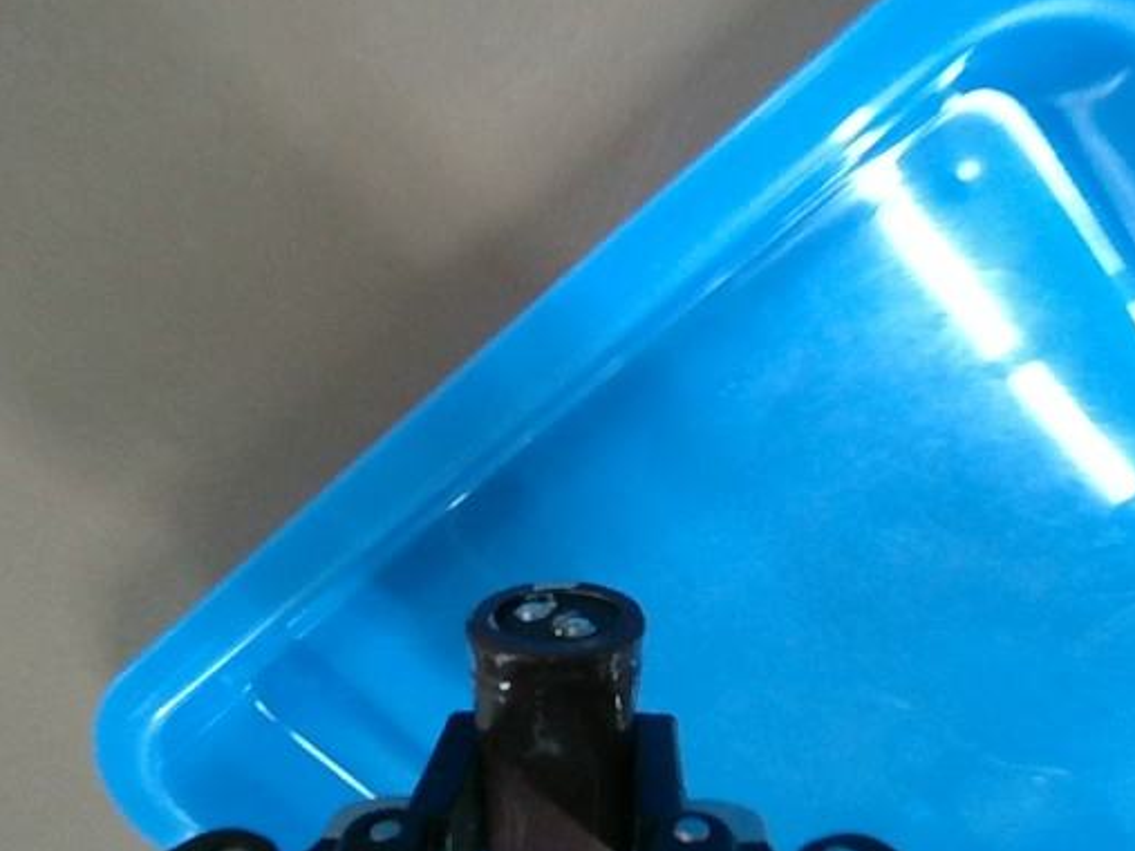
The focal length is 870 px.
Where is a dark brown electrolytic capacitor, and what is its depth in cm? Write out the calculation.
Pixel: (554, 646)
Edges: (484, 779), (630, 779)
Apparent span = 630 - 484 = 146 px
Physical span: about 2.4 cm
Depth = focal length * physical span / apparent span = 870 * 2.4 / 146 = 14.3 cm
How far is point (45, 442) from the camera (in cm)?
19.0
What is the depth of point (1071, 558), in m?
0.18
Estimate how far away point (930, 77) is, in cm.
12.6
